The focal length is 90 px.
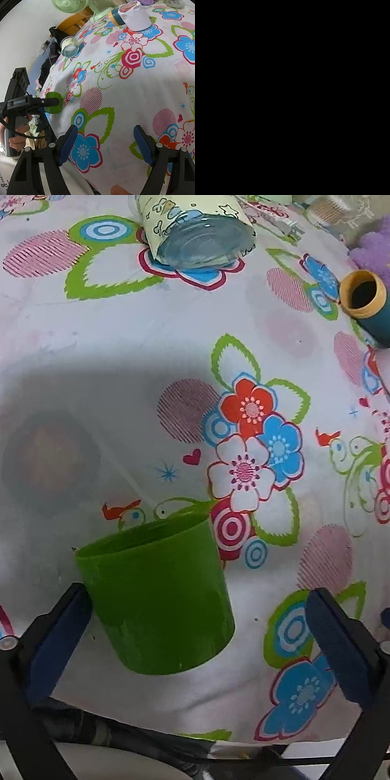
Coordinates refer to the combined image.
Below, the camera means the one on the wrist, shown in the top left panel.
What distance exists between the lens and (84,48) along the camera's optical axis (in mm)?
302

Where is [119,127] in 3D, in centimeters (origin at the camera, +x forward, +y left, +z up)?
(13.1, -3.3, -4.5)

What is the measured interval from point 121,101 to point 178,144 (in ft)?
0.357

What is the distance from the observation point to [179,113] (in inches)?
3.23

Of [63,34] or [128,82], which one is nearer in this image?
[128,82]

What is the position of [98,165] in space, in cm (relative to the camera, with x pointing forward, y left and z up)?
(12.7, 0.0, -11.5)

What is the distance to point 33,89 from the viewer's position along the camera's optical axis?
1228mm

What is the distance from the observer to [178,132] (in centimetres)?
7.5

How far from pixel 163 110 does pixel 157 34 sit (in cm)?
16.9

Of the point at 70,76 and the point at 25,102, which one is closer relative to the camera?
the point at 25,102

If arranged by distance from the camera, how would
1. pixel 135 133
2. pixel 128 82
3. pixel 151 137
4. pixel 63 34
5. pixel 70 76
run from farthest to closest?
pixel 63 34 → pixel 70 76 → pixel 128 82 → pixel 135 133 → pixel 151 137

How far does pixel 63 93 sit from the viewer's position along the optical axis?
27.7cm

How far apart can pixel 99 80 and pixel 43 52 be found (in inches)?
57.12

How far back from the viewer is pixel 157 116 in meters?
0.102

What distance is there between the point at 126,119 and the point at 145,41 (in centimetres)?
16.5

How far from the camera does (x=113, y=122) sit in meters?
0.141

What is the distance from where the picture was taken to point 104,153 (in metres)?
0.130
